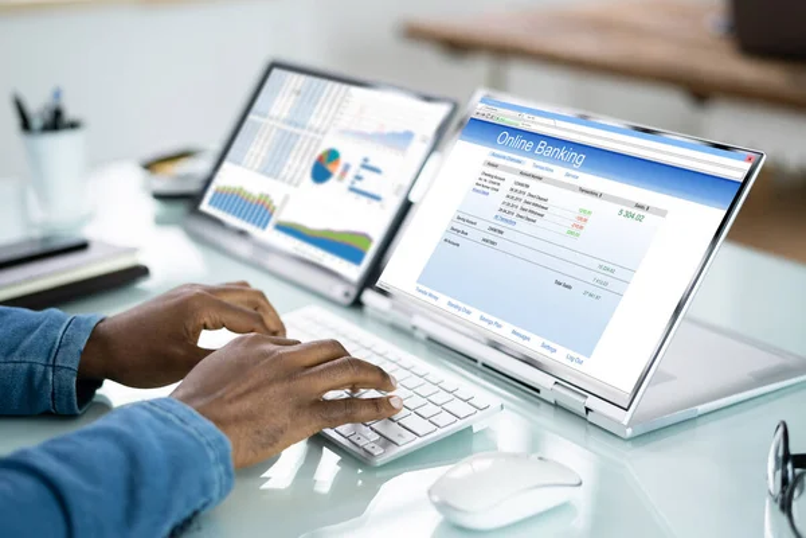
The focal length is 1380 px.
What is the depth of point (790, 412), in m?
1.084
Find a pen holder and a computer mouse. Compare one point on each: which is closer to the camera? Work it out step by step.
Pen holder: pixel (58, 178), depth ≈ 152.4 cm
Computer mouse: pixel (501, 488), depth ≈ 92.3 cm
Depths: 92.3 < 152.4
Closer: computer mouse
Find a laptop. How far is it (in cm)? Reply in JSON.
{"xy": [319, 175], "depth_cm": 134.3}
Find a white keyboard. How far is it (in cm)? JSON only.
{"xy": [414, 385], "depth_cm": 108.3}
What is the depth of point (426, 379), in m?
1.092
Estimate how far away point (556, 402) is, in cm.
108.4
